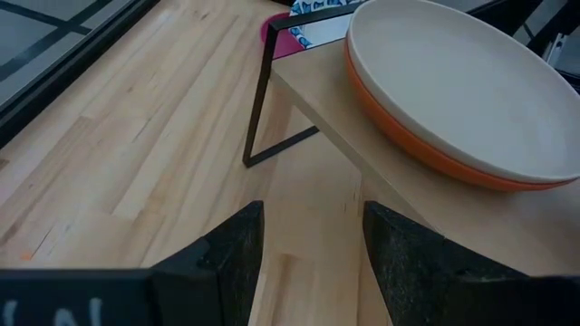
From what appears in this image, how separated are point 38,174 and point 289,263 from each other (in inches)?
10.44

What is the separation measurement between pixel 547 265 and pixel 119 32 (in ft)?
1.835

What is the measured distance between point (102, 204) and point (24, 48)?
2.072 meters

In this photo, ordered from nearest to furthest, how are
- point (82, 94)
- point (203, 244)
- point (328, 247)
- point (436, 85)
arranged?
point (203, 244)
point (436, 85)
point (328, 247)
point (82, 94)

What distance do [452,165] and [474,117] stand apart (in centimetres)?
7.9

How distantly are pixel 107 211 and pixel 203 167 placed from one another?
10.4cm

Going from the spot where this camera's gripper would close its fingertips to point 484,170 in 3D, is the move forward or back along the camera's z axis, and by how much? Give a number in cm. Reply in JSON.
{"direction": "forward", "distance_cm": 5.9}

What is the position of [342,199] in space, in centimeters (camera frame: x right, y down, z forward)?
(6.1, 4.0, 35.9)

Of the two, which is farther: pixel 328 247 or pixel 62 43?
pixel 62 43

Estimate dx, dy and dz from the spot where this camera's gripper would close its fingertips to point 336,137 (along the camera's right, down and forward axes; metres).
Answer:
(0.022, -0.040, 0.101)

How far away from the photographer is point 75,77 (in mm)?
371

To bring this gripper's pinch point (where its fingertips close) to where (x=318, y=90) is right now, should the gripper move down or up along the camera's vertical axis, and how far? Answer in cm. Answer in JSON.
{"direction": "up", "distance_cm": 7.9}

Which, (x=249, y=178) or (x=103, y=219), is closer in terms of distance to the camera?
(x=103, y=219)

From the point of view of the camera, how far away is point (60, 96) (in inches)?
13.75

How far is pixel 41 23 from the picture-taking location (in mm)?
1823

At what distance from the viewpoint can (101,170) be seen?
306 mm

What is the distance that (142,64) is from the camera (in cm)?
41.5

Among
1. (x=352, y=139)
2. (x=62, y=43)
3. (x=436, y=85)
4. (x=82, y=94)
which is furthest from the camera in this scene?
(x=62, y=43)

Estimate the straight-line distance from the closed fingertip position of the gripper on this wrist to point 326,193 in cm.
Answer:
25.1

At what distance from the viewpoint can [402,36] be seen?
256 millimetres

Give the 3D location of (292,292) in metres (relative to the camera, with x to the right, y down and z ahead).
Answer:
(0.000, 0.121, 0.280)

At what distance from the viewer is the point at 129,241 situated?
0.891 ft

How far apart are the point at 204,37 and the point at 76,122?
0.249 metres

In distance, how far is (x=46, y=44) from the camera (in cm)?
173.4

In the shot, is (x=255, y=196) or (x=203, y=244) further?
(x=255, y=196)

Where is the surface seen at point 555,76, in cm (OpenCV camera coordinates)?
(22.1, -7.5, 24.3)

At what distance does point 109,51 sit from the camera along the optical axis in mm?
415
